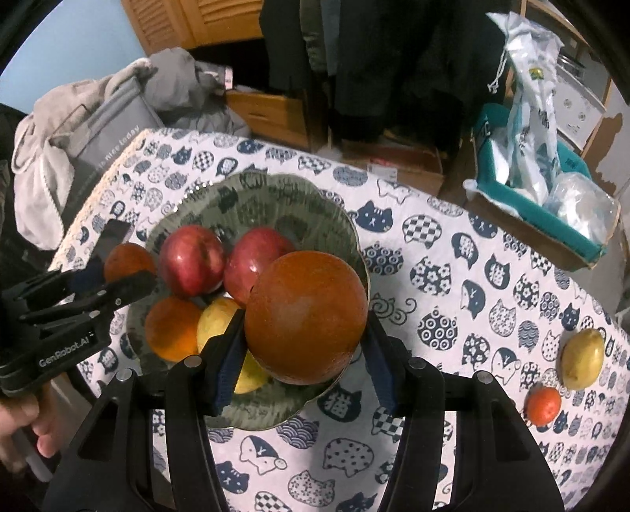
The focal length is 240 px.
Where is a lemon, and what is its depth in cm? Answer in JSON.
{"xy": [215, 319], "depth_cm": 17.3}
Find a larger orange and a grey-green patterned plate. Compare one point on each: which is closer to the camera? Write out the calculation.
Larger orange: pixel (307, 306), depth: about 8.6 cm
Grey-green patterned plate: pixel (287, 203), depth: about 26.9 cm
Compare the depths: 8.6 < 26.9
Answer: larger orange
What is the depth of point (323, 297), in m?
0.09
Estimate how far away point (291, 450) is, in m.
0.16
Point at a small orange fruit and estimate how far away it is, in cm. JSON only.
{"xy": [171, 320], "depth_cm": 18.4}
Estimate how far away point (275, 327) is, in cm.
8.7
